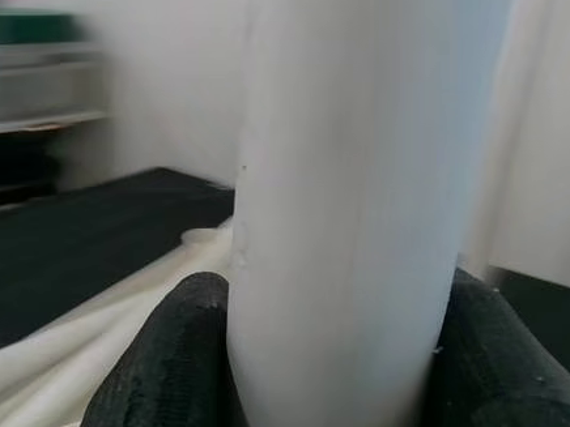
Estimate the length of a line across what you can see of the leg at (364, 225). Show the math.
True size ≈ 2.8 cm
Endpoints: (236, 200), (459, 244)
Apparent size = √((459 - 236)² + (244 - 200)²) = 227 px
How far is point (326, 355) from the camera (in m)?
0.06
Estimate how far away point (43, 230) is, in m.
0.76
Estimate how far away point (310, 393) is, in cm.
6.6
